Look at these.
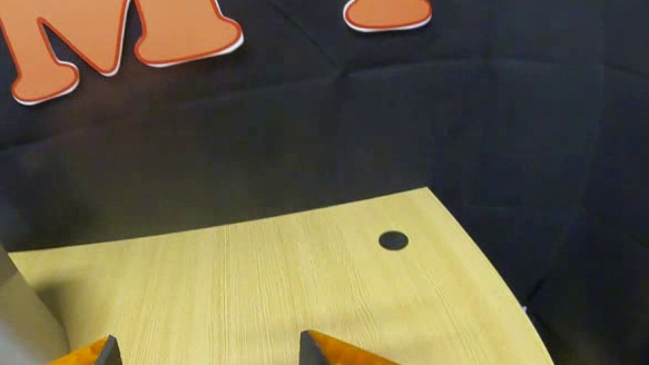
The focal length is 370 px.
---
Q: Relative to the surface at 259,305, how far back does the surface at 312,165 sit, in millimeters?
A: 119 millimeters, approximately.
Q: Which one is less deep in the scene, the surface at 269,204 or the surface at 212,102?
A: Going with the surface at 212,102.
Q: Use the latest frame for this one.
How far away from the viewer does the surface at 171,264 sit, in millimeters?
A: Roughly 637 millimeters from the viewpoint.
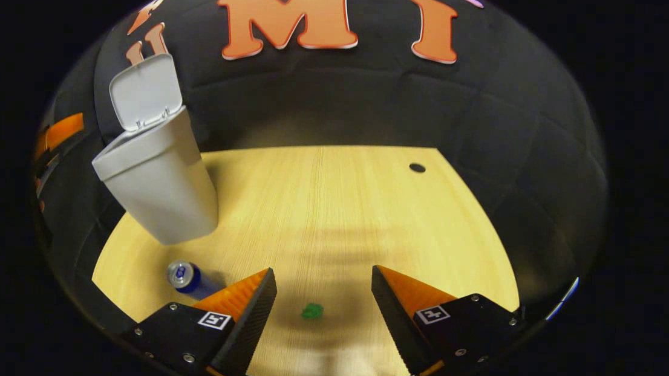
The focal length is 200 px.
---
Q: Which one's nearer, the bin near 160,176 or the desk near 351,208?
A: The bin is closer to the camera.
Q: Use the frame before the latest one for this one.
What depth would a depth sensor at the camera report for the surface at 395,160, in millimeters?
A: That's 722 millimeters.
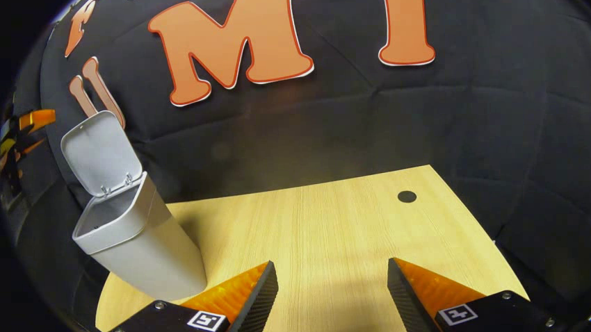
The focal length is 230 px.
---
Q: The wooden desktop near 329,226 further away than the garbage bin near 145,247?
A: Yes.
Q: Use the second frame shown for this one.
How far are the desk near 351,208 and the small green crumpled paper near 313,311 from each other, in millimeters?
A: Best guess: 270 millimeters.
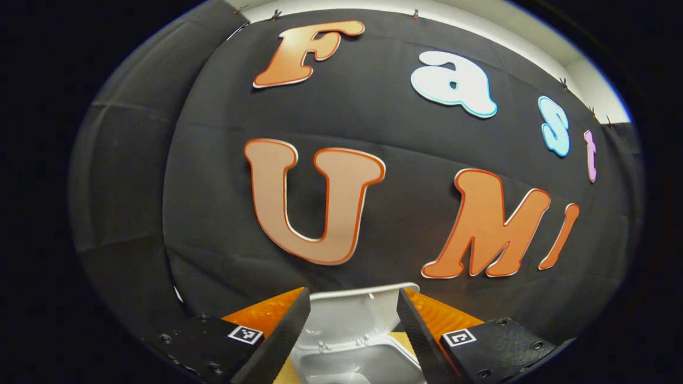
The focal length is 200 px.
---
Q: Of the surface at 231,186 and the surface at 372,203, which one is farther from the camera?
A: The surface at 231,186 is further away.
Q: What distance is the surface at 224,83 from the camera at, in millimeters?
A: I'd say 400 millimeters.
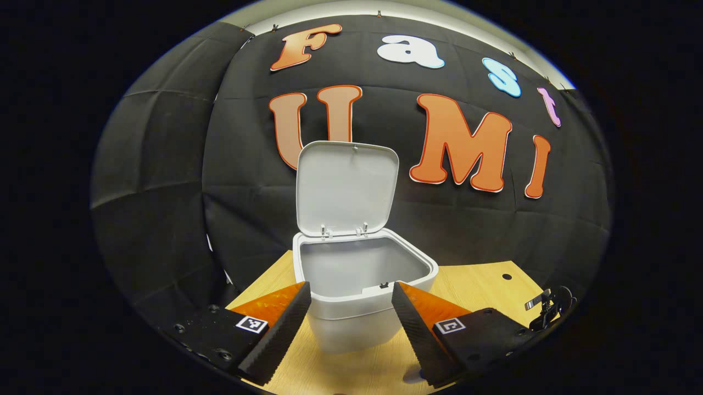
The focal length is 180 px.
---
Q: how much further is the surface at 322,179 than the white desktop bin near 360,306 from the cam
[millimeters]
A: Looks like 140 millimeters.
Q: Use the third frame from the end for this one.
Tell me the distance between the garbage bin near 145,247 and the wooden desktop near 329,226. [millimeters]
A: Looks like 447 millimeters.
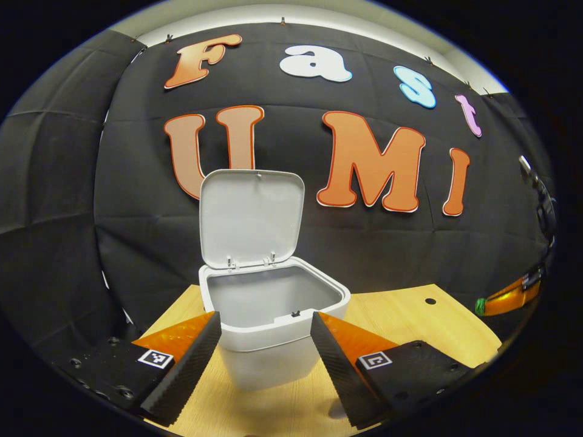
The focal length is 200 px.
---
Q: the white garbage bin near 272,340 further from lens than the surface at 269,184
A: No.
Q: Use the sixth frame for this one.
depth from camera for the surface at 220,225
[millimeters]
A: Looks like 334 millimeters.
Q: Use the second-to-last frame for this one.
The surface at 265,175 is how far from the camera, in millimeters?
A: Maybe 580 millimeters.
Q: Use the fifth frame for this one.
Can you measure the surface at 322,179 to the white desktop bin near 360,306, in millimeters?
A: It's about 248 millimeters.
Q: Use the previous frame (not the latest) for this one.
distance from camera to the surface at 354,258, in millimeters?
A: Approximately 416 millimeters.
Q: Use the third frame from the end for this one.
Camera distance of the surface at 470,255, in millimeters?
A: That's 385 millimeters.
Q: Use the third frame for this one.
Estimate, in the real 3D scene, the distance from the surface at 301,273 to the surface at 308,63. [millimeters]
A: Looks like 544 millimeters.
